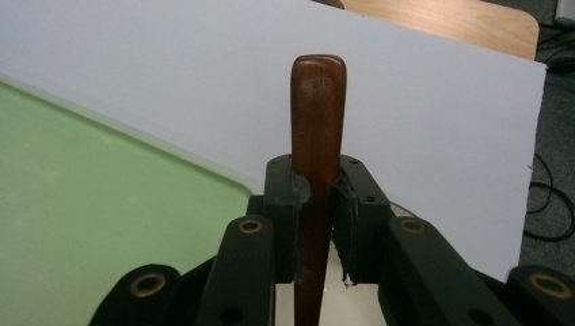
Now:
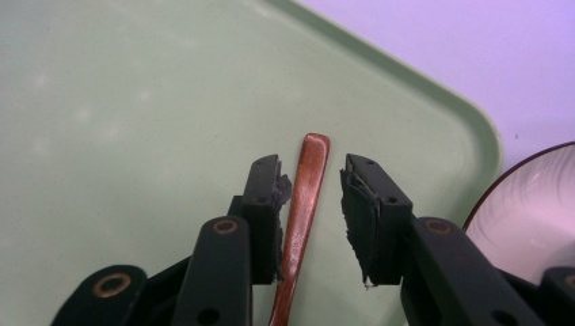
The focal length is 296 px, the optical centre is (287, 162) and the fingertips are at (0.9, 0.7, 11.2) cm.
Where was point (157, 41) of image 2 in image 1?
[27, 176]
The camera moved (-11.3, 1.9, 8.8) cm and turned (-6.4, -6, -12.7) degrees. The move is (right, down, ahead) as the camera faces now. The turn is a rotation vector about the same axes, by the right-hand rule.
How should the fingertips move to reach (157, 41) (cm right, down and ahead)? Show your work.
Match in image 1: (27, 176)
Lens distortion: small
Without the rotation = (27, 176) rotated by (6.4, 6, 12.7) degrees = (81, 93)
Parallax in x = 81 - 157 = -76 px
Pixels from centre = 81 - 287 = -206 px
Depth = (focal length × move right - pixels from centre × move ahead) / parallax = (296 × (-11.3) - (-206) × 8.8) / (-76) = (-3344.8 - (-1812.8)) / (-76) = -1532 / (-76) = 20.2 cm
Right of the camera = (x - centre x) × depth / focal length = (157 - 287) × 20.2 / 296 = -8.9 cm
Down from the camera = (y - centre y) × depth / focal length = (41 - 162) × 20.2 / 296 = -8.3 cm
Offset = (right, down, depth) - fingertips = (-8.9, -8.3, 20.2) - (0.9, 0.7, 11.2) = (-9.8, -9.0, 9.0) cm
Between the fingers? no
